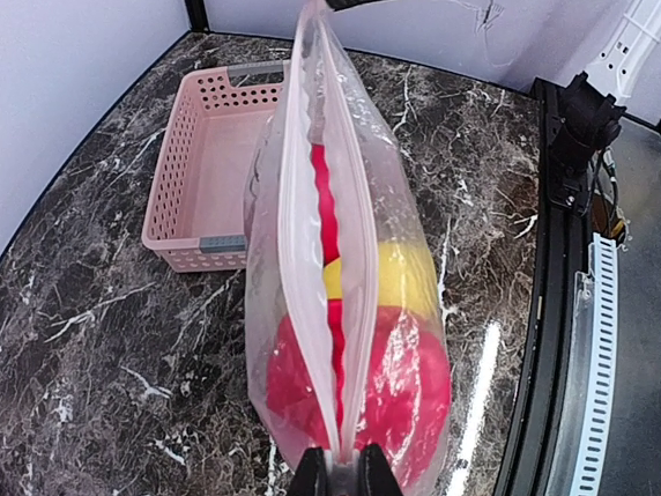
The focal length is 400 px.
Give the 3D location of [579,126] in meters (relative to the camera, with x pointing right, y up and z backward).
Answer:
(0.321, 0.157, -0.426)

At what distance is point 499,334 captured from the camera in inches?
15.66

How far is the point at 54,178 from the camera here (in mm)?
530

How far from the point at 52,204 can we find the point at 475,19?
763mm

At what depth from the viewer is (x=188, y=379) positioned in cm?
37.9

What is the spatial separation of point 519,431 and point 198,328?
357mm

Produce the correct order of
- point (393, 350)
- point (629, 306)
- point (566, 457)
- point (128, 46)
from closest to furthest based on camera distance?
point (393, 350)
point (566, 457)
point (629, 306)
point (128, 46)

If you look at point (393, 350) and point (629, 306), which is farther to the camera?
point (629, 306)

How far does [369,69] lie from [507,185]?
309 millimetres

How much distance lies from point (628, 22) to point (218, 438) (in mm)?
640

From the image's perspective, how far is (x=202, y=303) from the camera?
42.2 cm

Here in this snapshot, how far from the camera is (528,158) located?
0.53 metres

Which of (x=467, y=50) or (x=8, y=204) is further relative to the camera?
(x=467, y=50)

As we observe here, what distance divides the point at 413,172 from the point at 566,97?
236 mm

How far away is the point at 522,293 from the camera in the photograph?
0.42 meters

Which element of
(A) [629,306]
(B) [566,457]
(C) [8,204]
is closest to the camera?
(B) [566,457]

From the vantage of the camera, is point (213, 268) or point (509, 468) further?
point (213, 268)

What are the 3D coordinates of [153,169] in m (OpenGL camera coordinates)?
(-0.254, 0.113, -0.522)

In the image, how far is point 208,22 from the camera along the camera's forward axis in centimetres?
76.6

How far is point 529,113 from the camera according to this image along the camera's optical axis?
1.903 feet

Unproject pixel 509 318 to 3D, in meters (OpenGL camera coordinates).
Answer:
(0.199, -0.078, -0.406)

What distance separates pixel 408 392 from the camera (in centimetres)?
11.6

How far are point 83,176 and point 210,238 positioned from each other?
0.33 m
